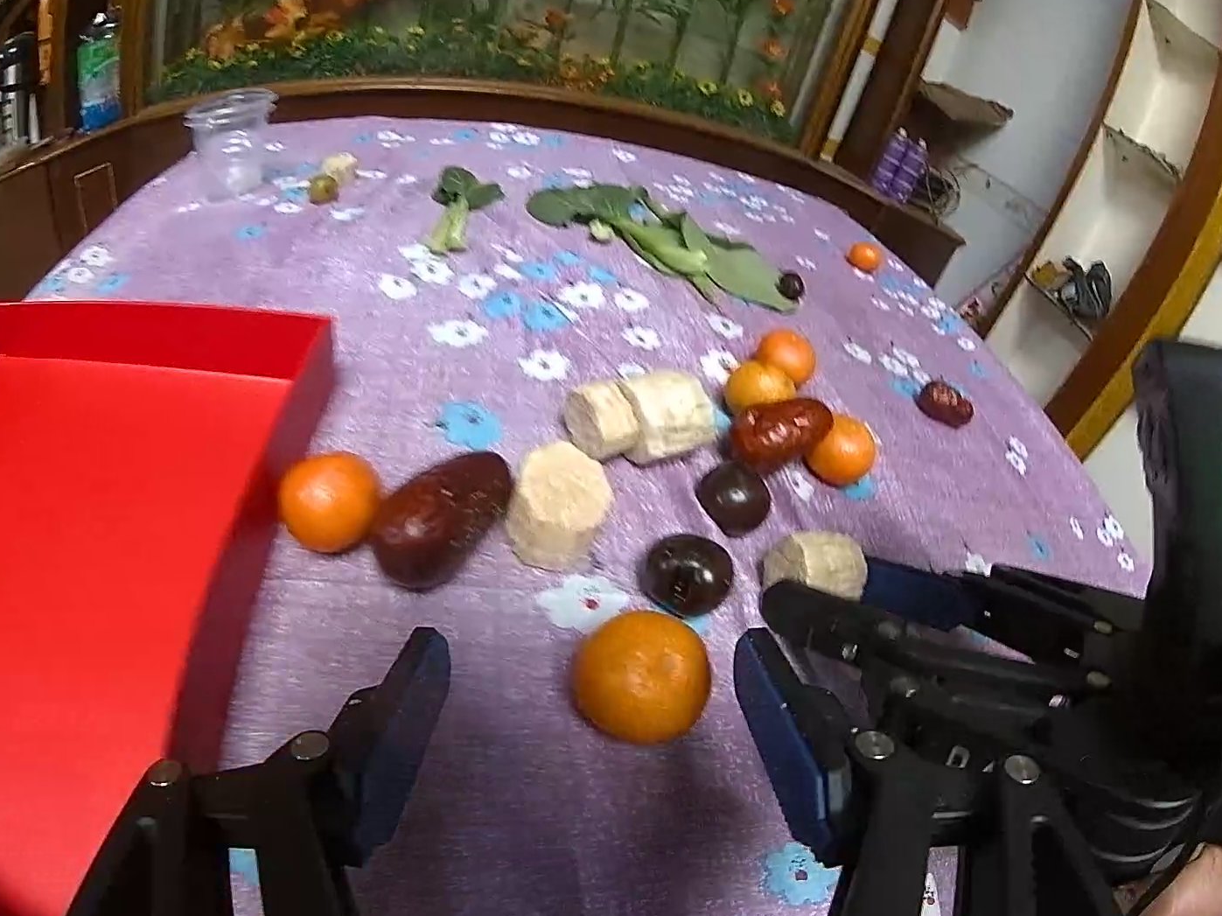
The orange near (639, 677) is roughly 1.4 in across.
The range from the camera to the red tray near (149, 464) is 5.9 in.
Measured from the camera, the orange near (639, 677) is 4.8 in away.
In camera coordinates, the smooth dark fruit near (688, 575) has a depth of 6.3 in.
